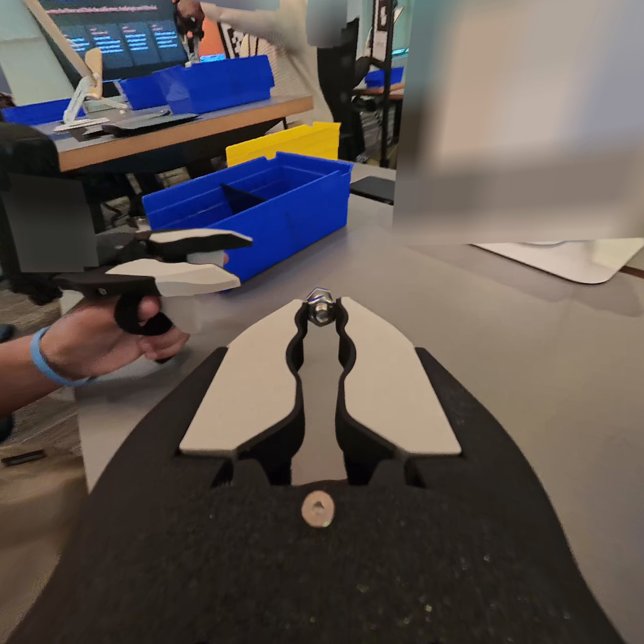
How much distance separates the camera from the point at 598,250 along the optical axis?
0.365 m

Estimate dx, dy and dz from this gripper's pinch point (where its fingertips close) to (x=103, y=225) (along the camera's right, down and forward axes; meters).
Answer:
(-0.564, -0.239, 0.556)

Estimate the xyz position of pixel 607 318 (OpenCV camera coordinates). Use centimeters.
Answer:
(30.5, -0.4, 28.8)

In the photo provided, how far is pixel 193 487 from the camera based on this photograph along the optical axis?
0.183 ft

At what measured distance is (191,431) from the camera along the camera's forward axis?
0.067m

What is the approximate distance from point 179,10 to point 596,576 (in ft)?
5.638

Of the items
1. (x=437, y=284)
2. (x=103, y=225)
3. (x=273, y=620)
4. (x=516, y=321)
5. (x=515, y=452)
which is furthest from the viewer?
(x=103, y=225)

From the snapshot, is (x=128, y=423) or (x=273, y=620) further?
(x=128, y=423)

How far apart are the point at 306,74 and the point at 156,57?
2.876 meters

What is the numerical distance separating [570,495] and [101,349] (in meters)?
0.387

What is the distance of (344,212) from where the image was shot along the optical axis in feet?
1.585

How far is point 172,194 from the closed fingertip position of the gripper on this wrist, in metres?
0.456

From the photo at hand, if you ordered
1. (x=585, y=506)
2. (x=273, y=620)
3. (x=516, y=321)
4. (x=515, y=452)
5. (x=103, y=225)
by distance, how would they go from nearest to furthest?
(x=273, y=620) → (x=515, y=452) → (x=585, y=506) → (x=516, y=321) → (x=103, y=225)

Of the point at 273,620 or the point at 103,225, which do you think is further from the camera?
the point at 103,225

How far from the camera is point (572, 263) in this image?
351 millimetres

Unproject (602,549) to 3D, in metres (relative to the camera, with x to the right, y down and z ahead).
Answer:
(0.170, 0.139, 0.164)

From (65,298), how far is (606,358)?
70.3cm

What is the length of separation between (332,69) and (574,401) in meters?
1.726

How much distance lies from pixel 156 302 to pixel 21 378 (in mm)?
167

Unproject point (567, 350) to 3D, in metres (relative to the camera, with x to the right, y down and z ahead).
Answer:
(0.242, 0.028, 0.266)

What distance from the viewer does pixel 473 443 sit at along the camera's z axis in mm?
64

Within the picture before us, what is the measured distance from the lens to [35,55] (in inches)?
112.05

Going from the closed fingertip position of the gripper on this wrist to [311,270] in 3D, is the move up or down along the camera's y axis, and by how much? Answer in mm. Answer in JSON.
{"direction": "up", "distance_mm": 69}

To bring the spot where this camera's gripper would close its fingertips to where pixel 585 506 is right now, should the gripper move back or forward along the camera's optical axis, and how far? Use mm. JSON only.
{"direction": "forward", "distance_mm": 36}

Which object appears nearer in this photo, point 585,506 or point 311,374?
point 585,506

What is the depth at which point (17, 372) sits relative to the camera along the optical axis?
0.244 metres

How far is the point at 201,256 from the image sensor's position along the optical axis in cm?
26.6
